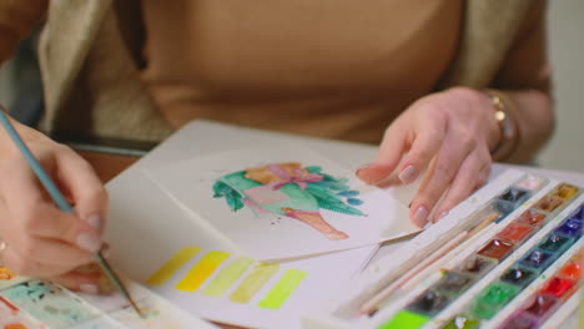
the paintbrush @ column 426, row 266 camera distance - 24 inches
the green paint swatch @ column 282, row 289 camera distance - 24 inches
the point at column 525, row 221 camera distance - 25 inches
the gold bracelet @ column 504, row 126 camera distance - 33 inches
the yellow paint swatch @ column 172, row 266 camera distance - 25 inches
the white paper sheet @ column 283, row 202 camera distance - 28 inches
